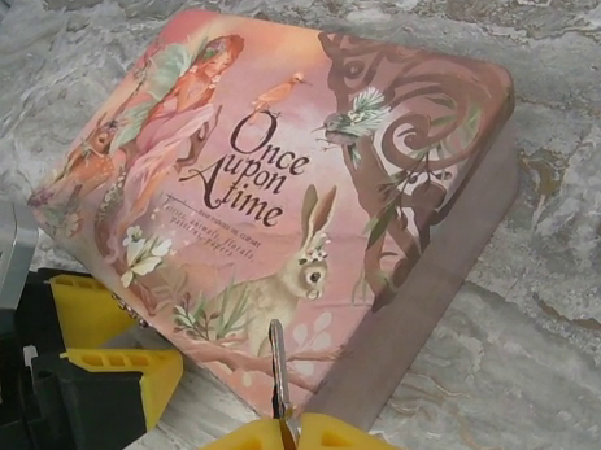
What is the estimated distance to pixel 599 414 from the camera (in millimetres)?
219

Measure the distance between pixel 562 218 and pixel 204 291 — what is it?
18.6 cm

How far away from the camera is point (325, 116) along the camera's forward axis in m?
0.25

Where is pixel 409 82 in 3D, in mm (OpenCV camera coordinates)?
(50, -65, 238)

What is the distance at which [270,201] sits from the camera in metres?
0.24

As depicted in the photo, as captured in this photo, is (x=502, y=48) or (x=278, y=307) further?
(x=502, y=48)

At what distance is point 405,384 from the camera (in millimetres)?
258

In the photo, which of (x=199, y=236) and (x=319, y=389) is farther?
(x=199, y=236)

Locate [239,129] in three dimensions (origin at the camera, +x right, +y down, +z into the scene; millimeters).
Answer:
(-33, -51, 273)

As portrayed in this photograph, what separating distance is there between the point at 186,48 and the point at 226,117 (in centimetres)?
7.9

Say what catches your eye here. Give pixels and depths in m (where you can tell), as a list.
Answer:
- pink box (295, 189): 0.237 m
- thin metal key (277, 370)

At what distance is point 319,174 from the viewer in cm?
23.5

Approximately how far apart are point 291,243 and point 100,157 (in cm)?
15.9

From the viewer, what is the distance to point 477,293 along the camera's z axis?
0.27 m

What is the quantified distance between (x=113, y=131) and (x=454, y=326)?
235 millimetres

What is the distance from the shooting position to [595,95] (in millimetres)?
292

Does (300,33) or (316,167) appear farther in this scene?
(300,33)

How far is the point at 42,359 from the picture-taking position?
0.751 feet
